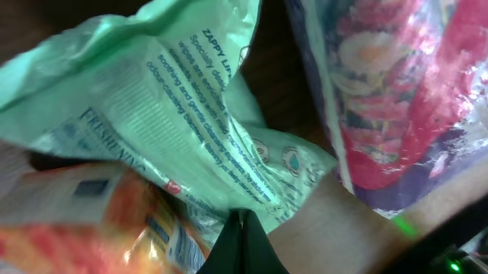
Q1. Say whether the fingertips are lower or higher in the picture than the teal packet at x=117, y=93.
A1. Lower.

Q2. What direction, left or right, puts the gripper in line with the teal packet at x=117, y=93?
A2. Left.

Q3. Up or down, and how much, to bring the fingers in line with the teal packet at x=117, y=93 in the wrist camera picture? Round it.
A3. 5 cm up.

